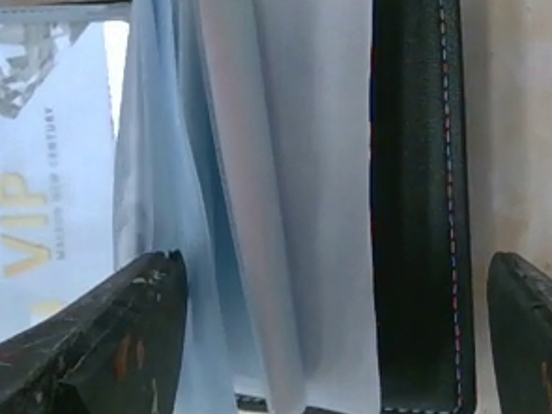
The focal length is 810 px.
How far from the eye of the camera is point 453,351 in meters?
0.172

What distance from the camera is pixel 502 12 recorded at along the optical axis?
0.183 metres

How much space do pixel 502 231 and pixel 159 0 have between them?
0.091 m

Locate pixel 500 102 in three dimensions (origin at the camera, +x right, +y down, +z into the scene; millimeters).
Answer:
(52, -24, 183)

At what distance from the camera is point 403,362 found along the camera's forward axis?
175 mm

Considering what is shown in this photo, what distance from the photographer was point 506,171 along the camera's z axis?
0.598ft

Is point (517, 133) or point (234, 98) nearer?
point (234, 98)

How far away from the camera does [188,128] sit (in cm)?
15.3

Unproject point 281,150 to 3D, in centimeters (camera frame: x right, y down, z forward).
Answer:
(0.2, -1.2, 16.9)

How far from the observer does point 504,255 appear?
0.144 meters

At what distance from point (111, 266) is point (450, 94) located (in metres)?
0.092

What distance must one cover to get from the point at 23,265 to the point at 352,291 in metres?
0.088

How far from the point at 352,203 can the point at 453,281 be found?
2.8 cm

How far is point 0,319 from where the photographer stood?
0.698ft

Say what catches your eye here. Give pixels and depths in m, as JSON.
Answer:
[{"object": "white card marked VIP", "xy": [17, 193], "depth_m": 0.205}]

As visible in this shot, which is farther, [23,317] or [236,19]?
[23,317]

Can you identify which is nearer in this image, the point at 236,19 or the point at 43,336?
the point at 43,336

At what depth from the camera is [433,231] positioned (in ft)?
0.564
